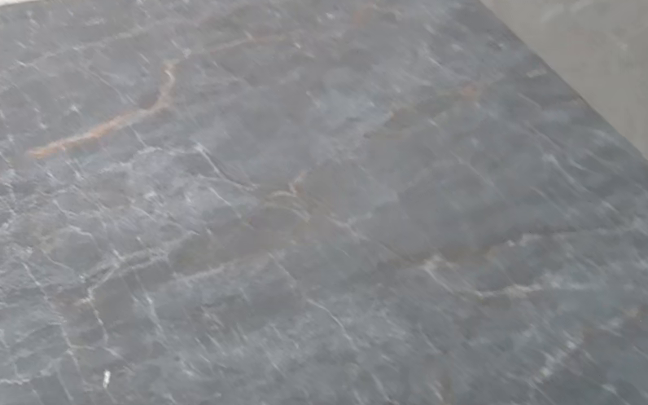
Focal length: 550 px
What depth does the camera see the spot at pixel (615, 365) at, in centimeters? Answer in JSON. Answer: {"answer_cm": 22.8}
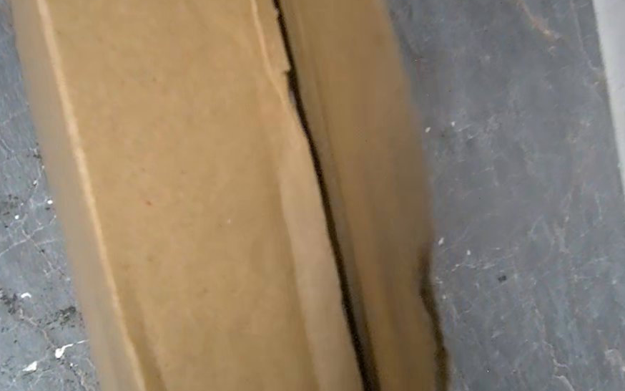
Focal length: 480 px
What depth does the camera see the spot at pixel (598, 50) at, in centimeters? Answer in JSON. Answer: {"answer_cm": 43.5}
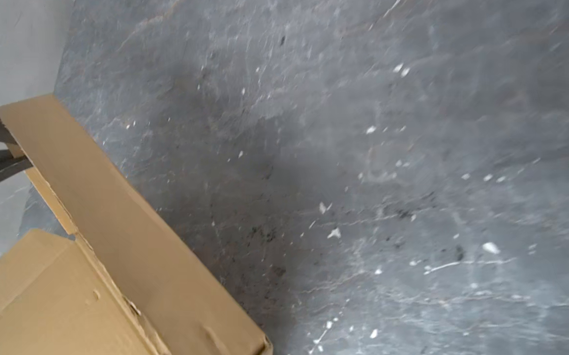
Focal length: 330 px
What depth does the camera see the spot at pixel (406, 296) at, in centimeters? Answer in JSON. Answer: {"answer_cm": 25.8}
